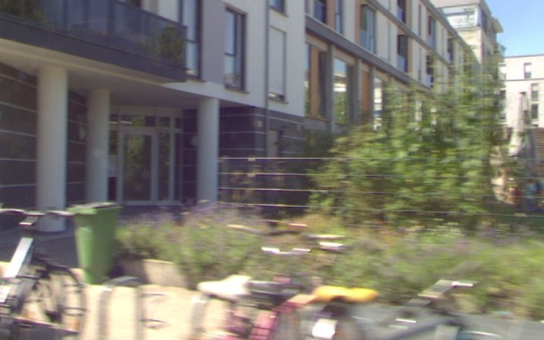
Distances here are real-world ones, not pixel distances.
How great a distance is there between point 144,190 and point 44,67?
9707mm

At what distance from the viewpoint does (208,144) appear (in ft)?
58.3

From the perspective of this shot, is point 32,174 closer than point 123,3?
No

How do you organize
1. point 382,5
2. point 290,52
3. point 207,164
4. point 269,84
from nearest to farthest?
point 207,164, point 269,84, point 290,52, point 382,5

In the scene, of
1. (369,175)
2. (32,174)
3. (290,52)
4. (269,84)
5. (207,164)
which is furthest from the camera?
(290,52)

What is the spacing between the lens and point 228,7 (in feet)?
60.9

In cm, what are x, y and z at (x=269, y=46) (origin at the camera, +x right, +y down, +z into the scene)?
(-10, -379, 2102)

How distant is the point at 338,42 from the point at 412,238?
22.8 m

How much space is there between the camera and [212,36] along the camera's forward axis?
17.5 meters

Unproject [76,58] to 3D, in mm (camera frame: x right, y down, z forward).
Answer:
(-3649, -2000, 11956)

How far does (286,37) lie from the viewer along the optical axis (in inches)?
878

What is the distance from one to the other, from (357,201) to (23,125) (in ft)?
25.5

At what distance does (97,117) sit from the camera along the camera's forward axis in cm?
1596

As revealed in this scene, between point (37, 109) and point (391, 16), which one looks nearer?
point (37, 109)

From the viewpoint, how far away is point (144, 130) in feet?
66.4

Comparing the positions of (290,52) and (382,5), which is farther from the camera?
(382,5)

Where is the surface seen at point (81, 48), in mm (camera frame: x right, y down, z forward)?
(-3474, -2137, 11658)

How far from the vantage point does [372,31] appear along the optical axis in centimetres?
3576

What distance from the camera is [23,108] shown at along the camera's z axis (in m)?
13.1

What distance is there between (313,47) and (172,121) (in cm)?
946

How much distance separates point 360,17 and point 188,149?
15229 mm

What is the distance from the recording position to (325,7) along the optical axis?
29.3 metres

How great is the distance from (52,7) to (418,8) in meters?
35.9
